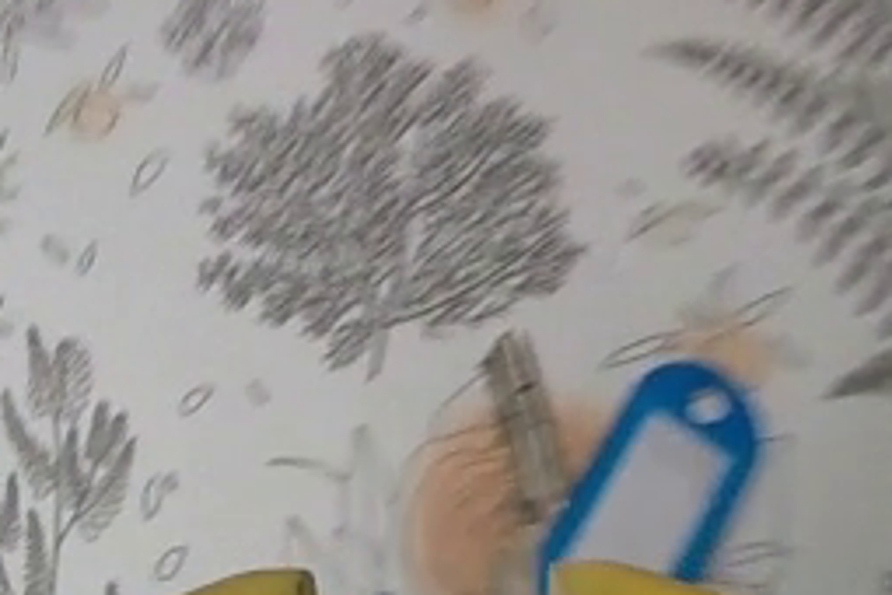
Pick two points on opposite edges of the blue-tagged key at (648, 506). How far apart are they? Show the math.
True span ≈ 2.2 cm
Opposite edges: (589, 470), (718, 548)
Apparent span = √((718 − 589)² + (548 − 470)²) = 151 px
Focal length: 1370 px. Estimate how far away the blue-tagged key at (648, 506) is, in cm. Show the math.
Distance from the camera = focal length × true span ÷ apparent span = 1370 × 2.2 ÷ 151 = 20.0 cm
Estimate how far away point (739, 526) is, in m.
0.210
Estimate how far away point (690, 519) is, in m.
0.208
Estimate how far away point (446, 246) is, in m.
0.229
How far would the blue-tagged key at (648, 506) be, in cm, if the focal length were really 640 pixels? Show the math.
Distance from the camera = focal length × true span ÷ apparent span = 640 × 2.2 ÷ 151 = 9.3 cm
